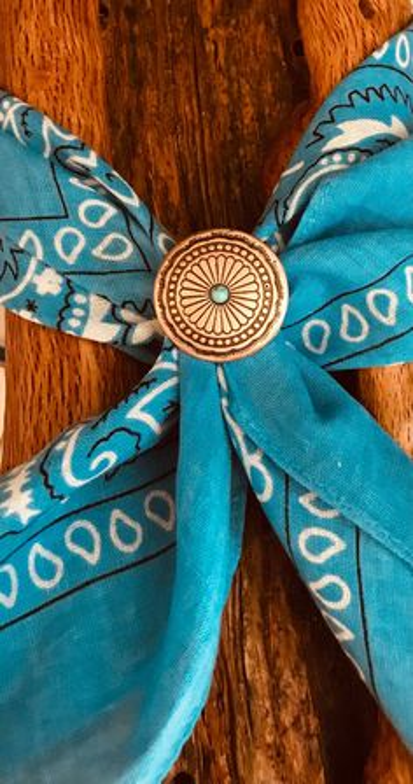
Measure the straight-line distance from the round metal medallion at (221, 294) to the point at (119, 592). Give it in inches. Just the number.
=> 3.0
please estimate depth for the round metal medallion at (221, 294)
Give it in inches. Just the number.
=> 13.7
How far does the point at (202, 263) lie from the point of view of this shot (inches)? Just the number.
=> 13.8
Would you say the point at (270, 499) lies more than 24 inches from where the camera is? Write 1 for yes and 0 for no.
=> 0
the point at (119, 592) further than 20 inches from cam
Write 1 for yes and 0 for no.
=> 0
